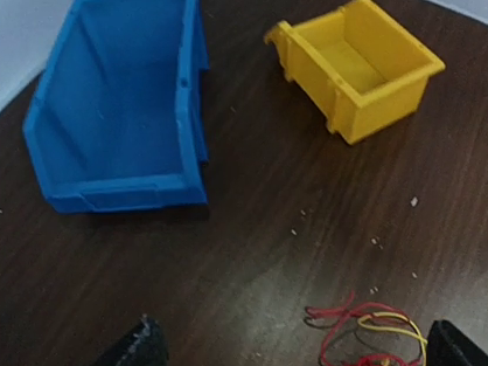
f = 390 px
Laying a cloth over one half of the frame, right or left, which half leaves the yellow bin @ column 363, row 69 uncovered? Answer: left
With the gripper at the image centre, which of its sides is less likely to bump the blue bin @ column 113, row 131, right or left? Answer: right
